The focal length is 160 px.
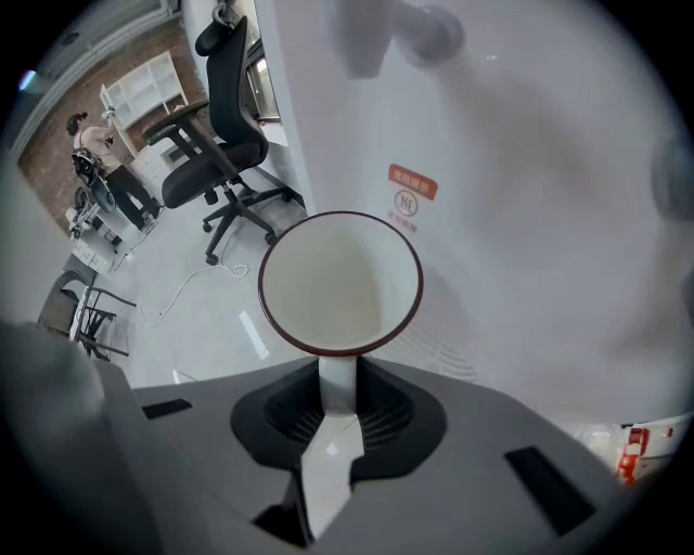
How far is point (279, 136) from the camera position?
0.797 metres

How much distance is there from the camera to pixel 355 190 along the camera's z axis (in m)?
0.117

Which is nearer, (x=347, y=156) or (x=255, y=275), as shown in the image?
(x=347, y=156)

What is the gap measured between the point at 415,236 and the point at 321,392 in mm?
119

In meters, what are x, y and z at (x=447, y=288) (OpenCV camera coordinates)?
(0.076, 0.011, 0.112)

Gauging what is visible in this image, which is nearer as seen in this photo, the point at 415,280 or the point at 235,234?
the point at 415,280

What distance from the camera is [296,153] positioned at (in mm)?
103

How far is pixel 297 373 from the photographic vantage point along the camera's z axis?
7.6cm

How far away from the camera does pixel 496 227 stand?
61 millimetres

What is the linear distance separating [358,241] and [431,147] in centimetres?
6.4

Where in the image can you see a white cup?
[338,285]

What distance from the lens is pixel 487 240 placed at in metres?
0.068

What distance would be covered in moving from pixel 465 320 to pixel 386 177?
122mm

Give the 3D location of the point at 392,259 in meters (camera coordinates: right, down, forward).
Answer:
(0.027, -0.009, 0.095)

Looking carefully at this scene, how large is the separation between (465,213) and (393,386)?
0.301 ft

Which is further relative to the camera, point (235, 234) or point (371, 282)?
point (235, 234)

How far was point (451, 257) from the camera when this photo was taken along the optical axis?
0.094 metres

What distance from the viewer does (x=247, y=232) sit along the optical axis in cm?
90.1

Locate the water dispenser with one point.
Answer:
(510,216)

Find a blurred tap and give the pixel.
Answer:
(424,33)
